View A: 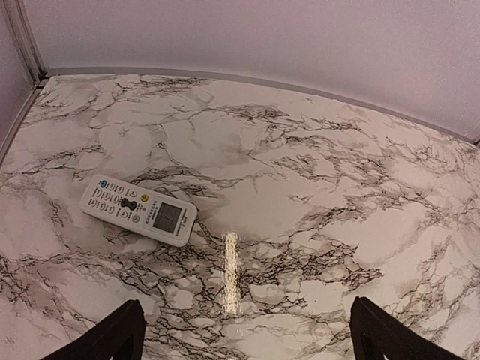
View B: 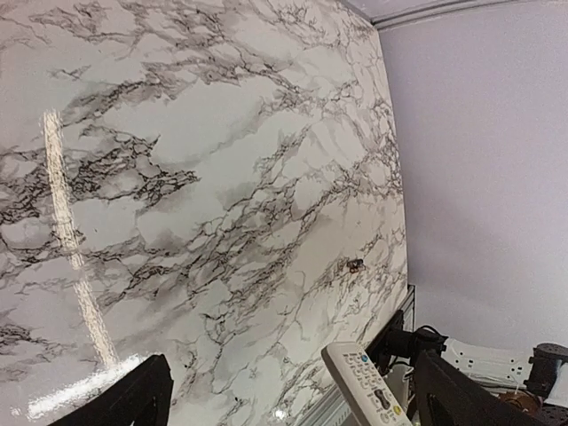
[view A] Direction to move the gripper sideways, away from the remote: right.
